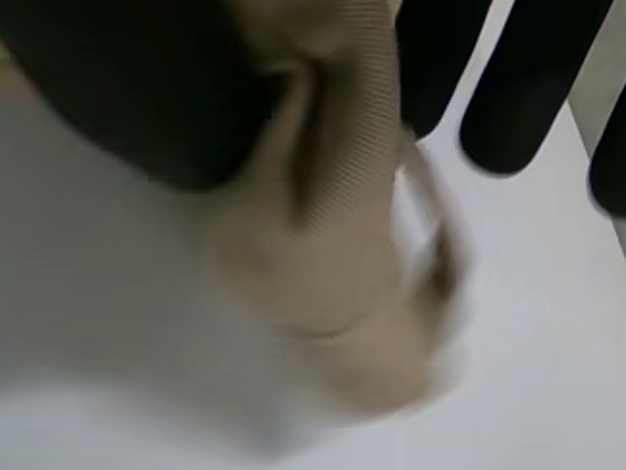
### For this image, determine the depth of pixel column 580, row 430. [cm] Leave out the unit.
33.4

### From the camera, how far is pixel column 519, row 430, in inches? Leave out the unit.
11.2

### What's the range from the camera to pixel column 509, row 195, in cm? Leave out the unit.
36.2

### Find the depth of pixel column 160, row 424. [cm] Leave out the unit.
15.6

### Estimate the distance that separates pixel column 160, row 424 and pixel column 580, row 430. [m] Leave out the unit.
0.239

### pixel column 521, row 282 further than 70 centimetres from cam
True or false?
false

